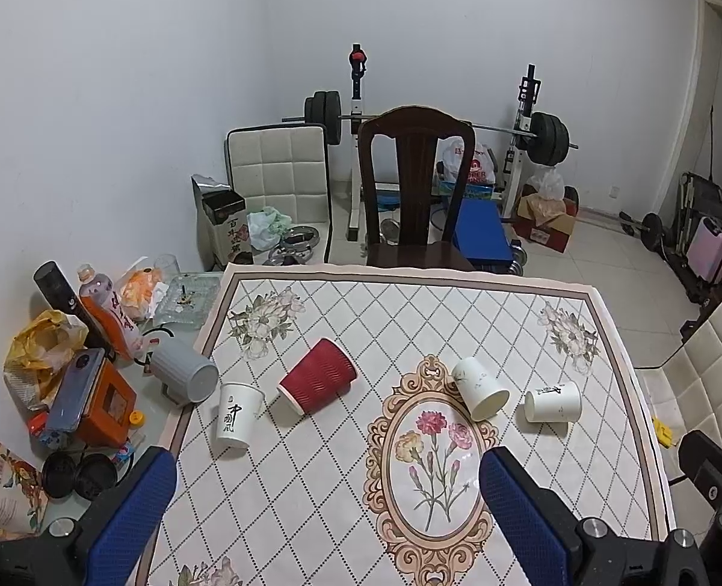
more distant: the grey mug located at (186,368) or the spot at pixel (393,100): the spot at pixel (393,100)
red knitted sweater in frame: no
pixel of the table: (443,583)
spatial distance the plain white cup located at (481,387) to the spot at pixel (298,329): 36.9 centimeters
